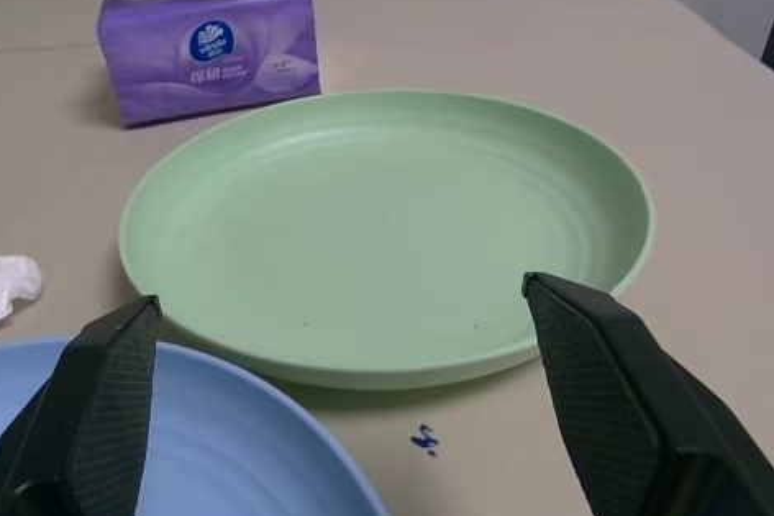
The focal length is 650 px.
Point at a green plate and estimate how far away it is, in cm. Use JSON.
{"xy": [386, 228], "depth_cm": 26.6}
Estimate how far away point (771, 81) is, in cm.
36.4
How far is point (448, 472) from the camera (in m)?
0.175
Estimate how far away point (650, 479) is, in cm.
7.9
